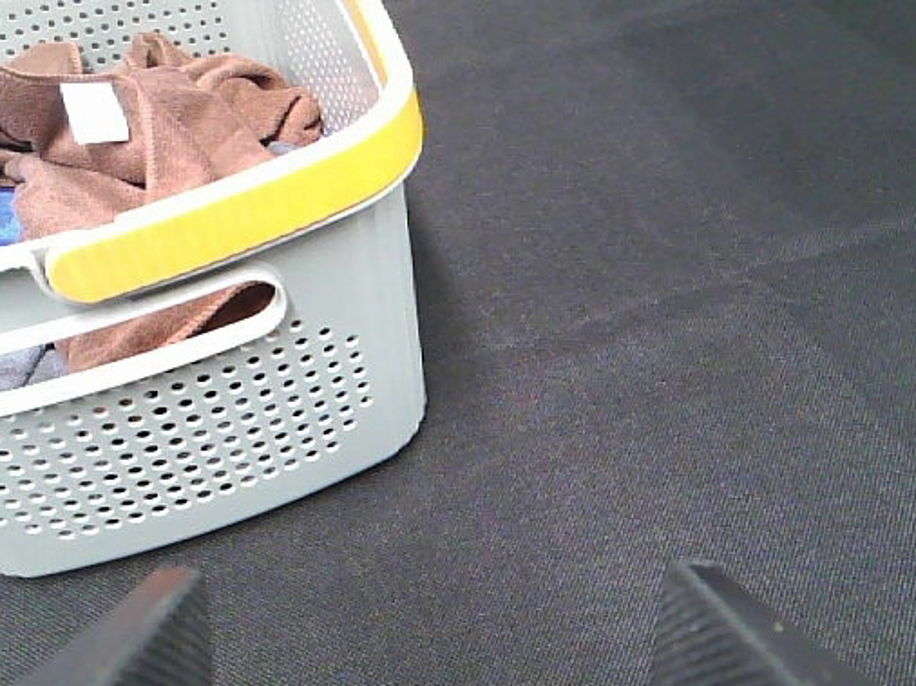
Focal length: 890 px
(1) If the gripper were to line up with the towel at (162, 127), would it shift left or right?
Solution: left
(2) For the grey basket at (216, 453), what's the left/right correction for the gripper? (in centimetres)
Solution: left: 8.8
(3) camera view, up or down, to get the fingers pointed at the towel at (162, 127)
Solution: up
(4) Estimate the distance from the camera to the towel at (162, 127). (in centimetres) Number only.
Solution: 46.3
(5) Given the gripper's current pointing direction, how far ahead of the fingertips is the grey basket at (216, 453)? (in centimetres) Number only.
Solution: 24.9
